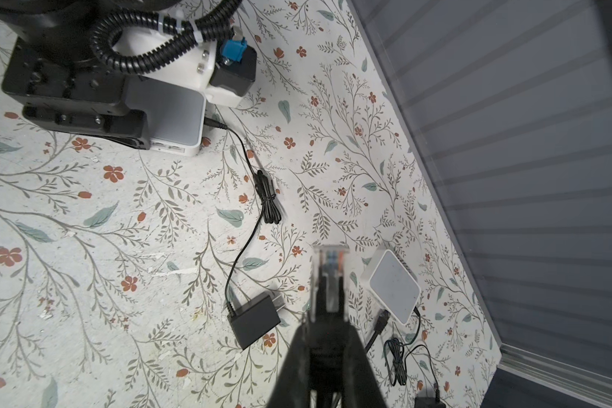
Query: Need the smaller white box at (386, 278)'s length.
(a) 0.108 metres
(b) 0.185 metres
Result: (a)
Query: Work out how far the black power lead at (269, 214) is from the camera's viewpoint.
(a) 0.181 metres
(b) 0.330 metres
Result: (b)
